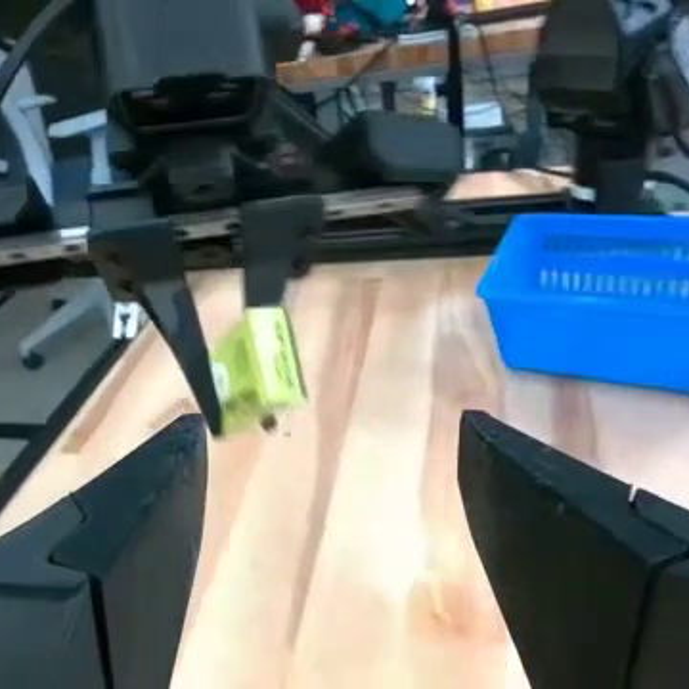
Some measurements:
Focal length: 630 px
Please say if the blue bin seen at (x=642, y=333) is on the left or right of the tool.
Right

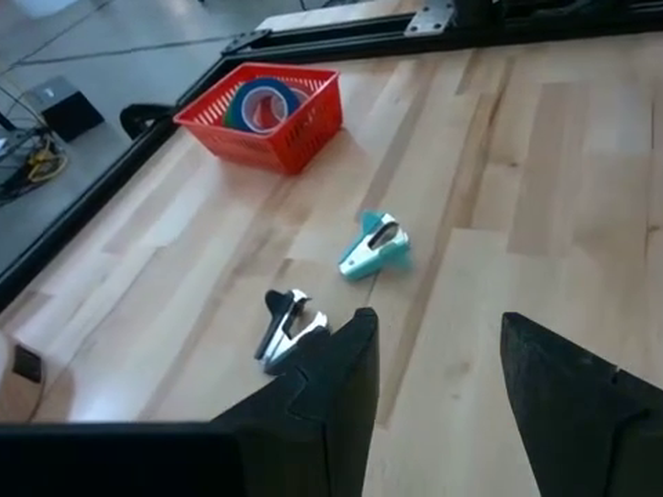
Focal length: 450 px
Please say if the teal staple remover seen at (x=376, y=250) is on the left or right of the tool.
Left

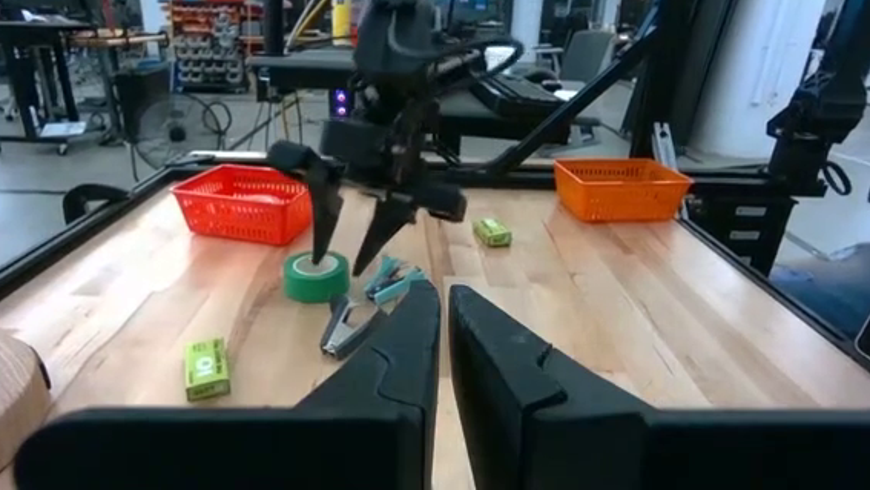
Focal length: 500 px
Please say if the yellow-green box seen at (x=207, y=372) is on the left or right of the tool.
Left

